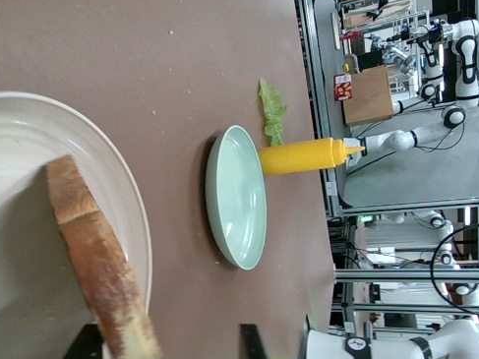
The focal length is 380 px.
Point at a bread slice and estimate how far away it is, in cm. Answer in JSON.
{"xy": [103, 269], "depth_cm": 14.2}
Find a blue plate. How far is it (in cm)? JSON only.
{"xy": [234, 179], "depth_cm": 57.0}
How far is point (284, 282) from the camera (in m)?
0.813
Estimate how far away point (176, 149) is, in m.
0.426
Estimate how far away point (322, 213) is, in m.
1.433
